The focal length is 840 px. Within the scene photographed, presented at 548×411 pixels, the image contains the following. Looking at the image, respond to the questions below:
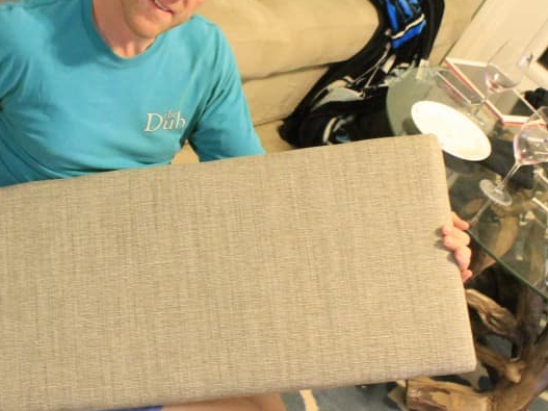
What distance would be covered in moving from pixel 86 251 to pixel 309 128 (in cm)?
144

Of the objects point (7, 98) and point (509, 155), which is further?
point (509, 155)

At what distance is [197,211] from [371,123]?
1330mm

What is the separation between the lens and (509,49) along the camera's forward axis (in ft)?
12.7

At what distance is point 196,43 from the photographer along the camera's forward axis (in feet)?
4.72

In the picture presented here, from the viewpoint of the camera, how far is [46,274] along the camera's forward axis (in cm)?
134

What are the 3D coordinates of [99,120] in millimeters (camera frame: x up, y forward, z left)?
(143, 1381, 294)

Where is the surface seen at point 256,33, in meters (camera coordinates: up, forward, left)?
(0.46, 2.22, 0.05)

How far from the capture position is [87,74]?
52.4 inches

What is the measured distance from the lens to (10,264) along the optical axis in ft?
4.41

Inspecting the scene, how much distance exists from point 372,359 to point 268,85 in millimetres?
1387

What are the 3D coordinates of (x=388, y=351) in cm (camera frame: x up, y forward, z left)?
(-22, 131, -17)

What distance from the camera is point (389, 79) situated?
99.9 inches

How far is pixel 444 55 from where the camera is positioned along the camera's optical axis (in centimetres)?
378

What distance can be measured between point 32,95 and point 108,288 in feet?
1.11

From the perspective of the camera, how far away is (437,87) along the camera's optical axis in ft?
7.87

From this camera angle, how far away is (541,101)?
2.64 m

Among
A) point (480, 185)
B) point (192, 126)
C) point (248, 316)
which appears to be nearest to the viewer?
point (248, 316)

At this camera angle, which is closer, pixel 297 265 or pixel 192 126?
pixel 297 265

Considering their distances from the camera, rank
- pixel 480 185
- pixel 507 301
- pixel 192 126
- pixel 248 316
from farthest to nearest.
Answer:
pixel 507 301 → pixel 480 185 → pixel 192 126 → pixel 248 316

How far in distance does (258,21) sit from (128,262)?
112 centimetres

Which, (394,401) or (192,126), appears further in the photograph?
(394,401)

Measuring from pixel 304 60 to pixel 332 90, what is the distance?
229 mm
